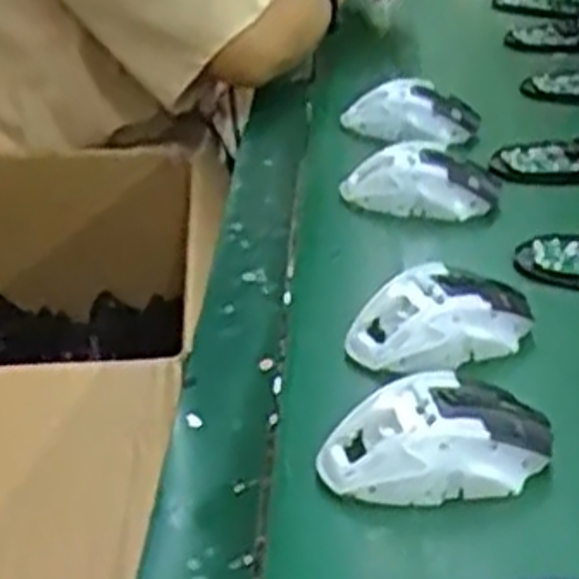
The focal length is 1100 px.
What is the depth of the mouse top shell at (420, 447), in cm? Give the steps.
Opposite edges: (317, 453), (552, 453)
Physical span: about 11.9 cm
Apparent span = 552 - 317 = 235 px
Depth = focal length * physical span / apparent span = 1100 * 11.9 / 235 = 55.7 cm
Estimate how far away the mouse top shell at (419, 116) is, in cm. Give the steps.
Opposite edges: (341, 114), (480, 121)
Physical span: about 12.3 cm
Apparent span = sqrt((480 - 341)^2 + (121 - 114)^2) = 139 px
Depth = focal length * physical span / apparent span = 1100 * 12.3 / 139 = 97.3 cm
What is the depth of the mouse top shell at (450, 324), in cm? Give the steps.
Opposite edges: (346, 335), (534, 319)
Physical span: about 11.2 cm
Apparent span = sqrt((534 - 346)^2 + (335 - 319)^2) = 189 px
Depth = focal length * physical span / apparent span = 1100 * 11.2 / 189 = 65.2 cm
